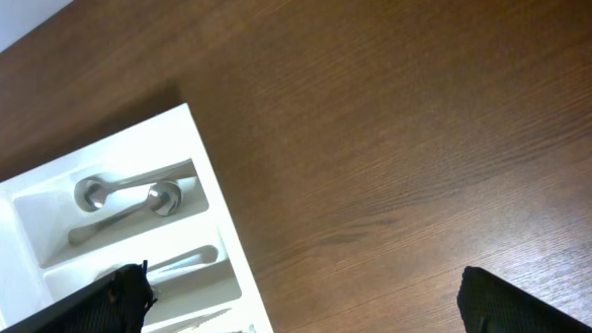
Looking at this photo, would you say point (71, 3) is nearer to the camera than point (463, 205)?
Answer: No.
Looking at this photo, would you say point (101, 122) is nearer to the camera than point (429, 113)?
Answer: No.
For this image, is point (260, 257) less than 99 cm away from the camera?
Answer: Yes.
